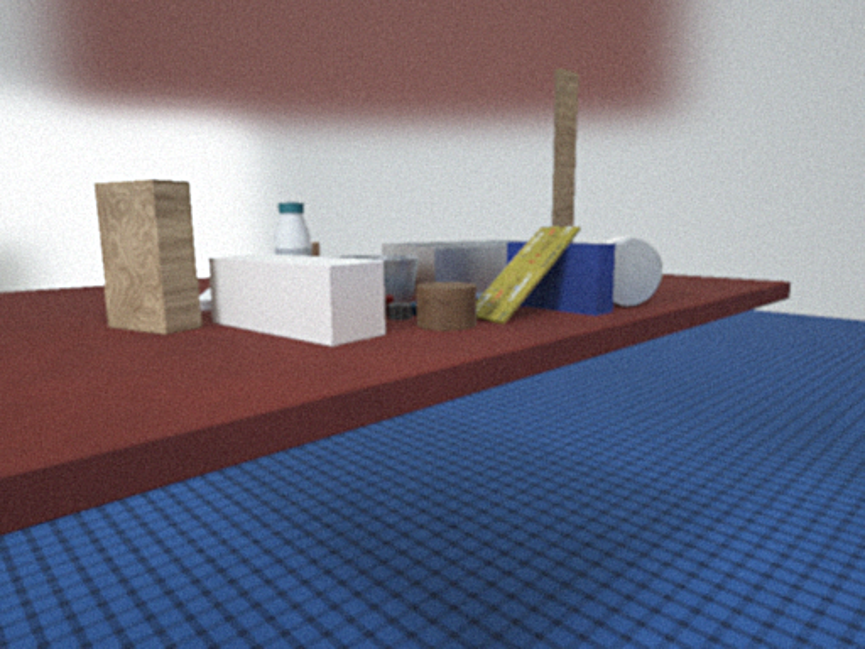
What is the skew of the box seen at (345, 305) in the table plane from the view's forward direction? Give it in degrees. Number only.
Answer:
49
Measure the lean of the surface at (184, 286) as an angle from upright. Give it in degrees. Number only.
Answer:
0
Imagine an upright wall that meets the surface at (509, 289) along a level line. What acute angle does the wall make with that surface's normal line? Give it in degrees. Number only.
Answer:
35
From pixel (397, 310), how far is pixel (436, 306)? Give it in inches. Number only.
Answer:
3.0
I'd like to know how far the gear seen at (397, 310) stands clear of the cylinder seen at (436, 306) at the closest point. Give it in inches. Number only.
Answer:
1.0
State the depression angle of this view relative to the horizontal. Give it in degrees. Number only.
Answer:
10
